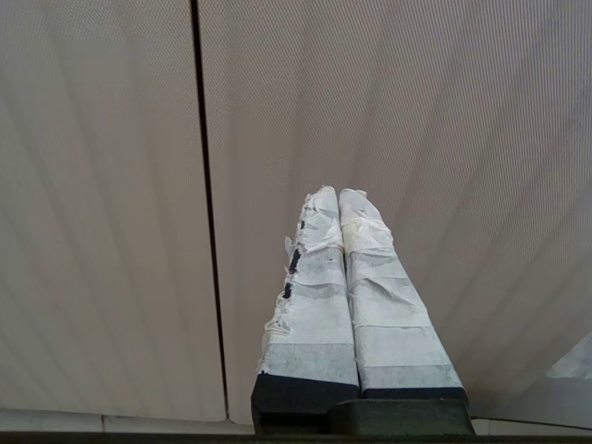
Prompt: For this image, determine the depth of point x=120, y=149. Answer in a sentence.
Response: Point x=120, y=149 sits 0.291m from the camera.

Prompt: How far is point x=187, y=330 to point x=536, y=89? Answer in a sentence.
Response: In the real scene, point x=187, y=330 and point x=536, y=89 are separated by 0.394m, point to point.

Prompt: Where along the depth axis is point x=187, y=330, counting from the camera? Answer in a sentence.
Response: Point x=187, y=330 has a depth from the camera of 0.447m.

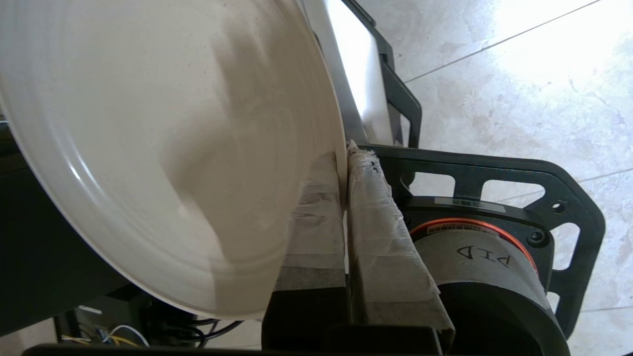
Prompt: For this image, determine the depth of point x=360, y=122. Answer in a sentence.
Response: Point x=360, y=122 sits 0.577m from the camera.

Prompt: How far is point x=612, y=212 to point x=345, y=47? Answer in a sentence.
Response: In the real scene, point x=612, y=212 and point x=345, y=47 are separated by 0.708m, point to point.

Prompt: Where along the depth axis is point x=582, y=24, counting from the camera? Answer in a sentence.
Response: Point x=582, y=24 has a depth from the camera of 0.623m.

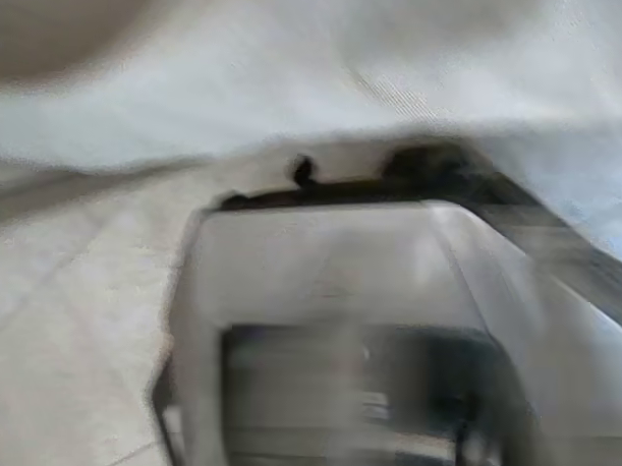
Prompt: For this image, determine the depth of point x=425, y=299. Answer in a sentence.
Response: Point x=425, y=299 sits 0.466m from the camera.

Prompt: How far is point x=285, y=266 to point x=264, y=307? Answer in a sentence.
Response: In the real scene, point x=285, y=266 and point x=264, y=307 are separated by 0.052m, point to point.

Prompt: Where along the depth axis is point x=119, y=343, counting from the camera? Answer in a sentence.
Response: Point x=119, y=343 has a depth from the camera of 1.246m.

